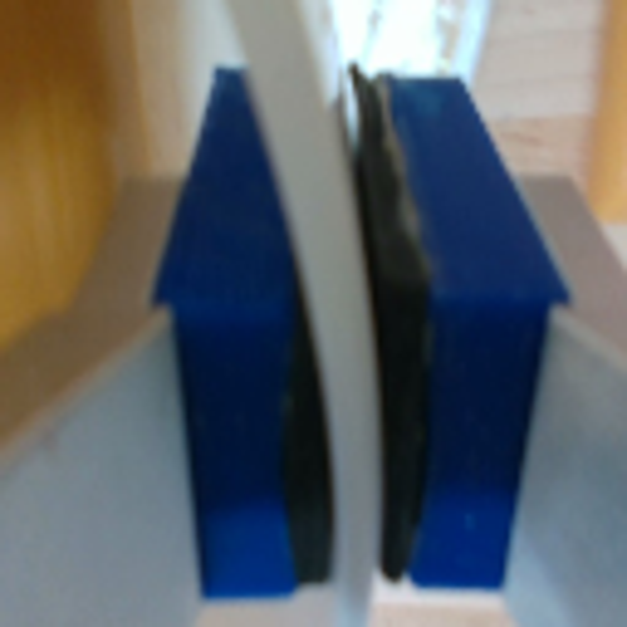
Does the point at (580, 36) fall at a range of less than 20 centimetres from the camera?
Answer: nope
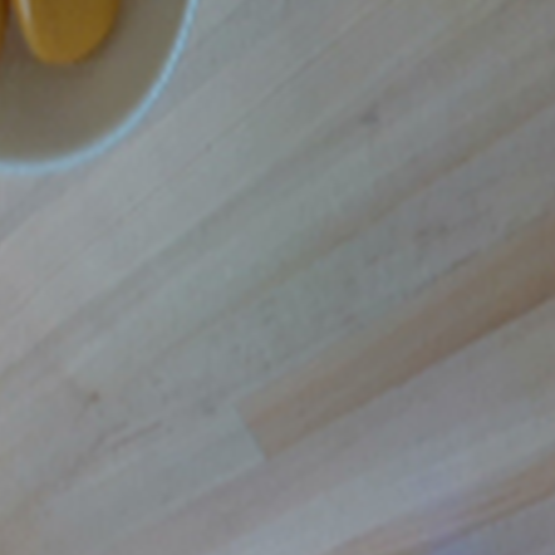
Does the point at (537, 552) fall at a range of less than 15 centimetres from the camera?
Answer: nope
